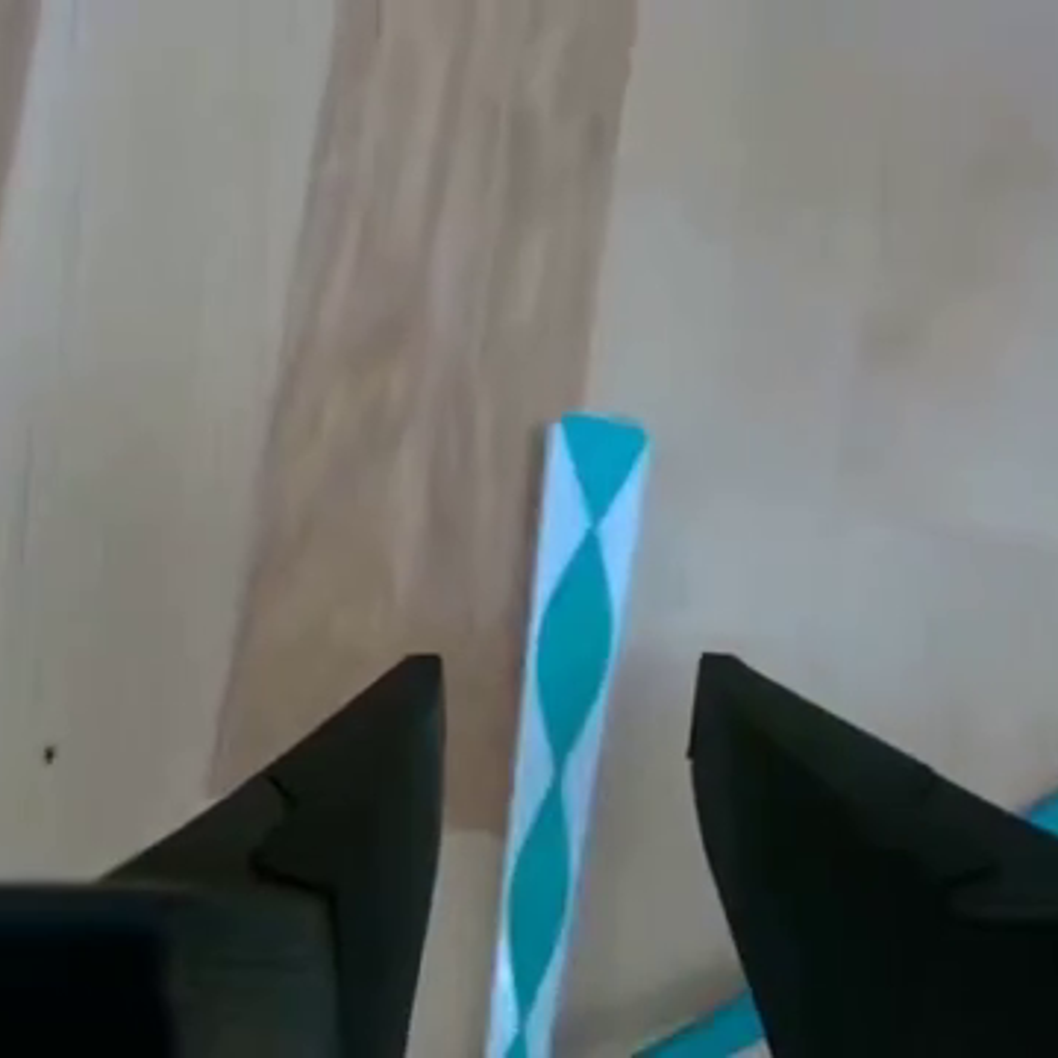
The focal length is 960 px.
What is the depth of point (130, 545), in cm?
13.7
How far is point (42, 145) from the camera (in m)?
0.140
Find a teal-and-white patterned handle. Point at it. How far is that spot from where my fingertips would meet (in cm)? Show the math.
Where the fingertips would meet: at (575, 692), depth ~ 10.9 cm
Teal-and-white patterned handle: at (595, 445), depth ~ 14.3 cm
Forward = object depth - fingertip depth = 14.3 - 10.9 = 3.4 cm
Right of the fingertips ~ 0.6 cm
Down from the fingertips ~ -3.1 cm
Distance = sqrt(forward**2 + right**2 + down**2) = sqrt(3.4**2 + 0.6**2 + (-3.1)**2) = 4.6 cm
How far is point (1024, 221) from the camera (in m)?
0.153
